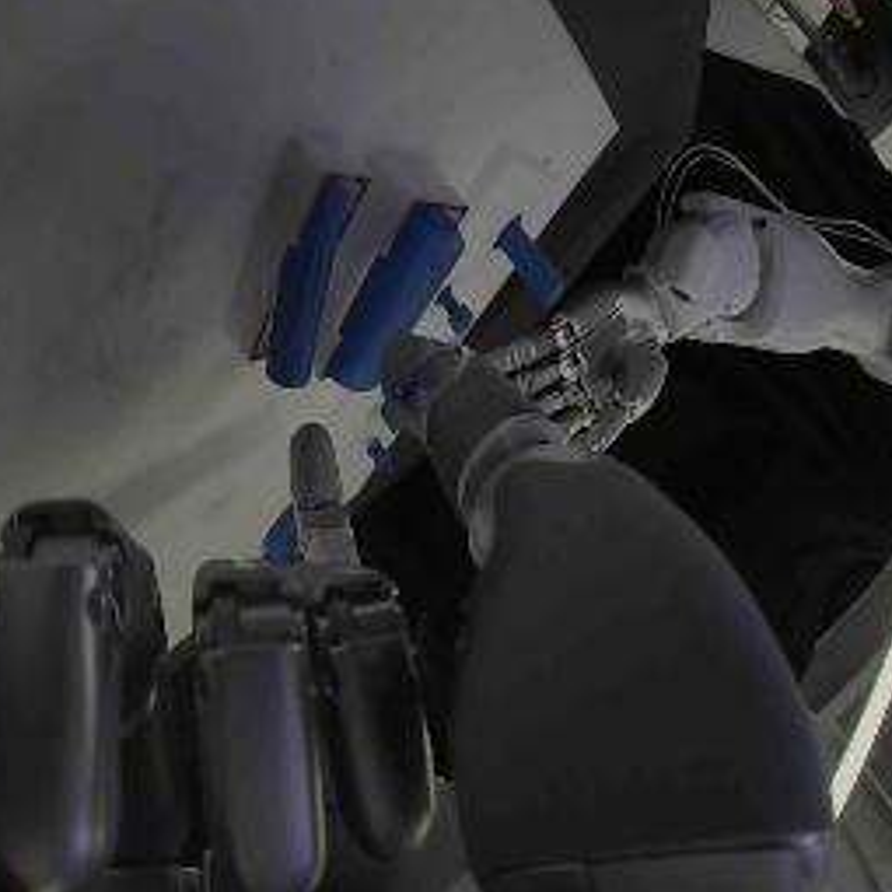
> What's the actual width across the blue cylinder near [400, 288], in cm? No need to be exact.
~2 cm
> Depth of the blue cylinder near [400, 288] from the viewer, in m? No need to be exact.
~0.15 m
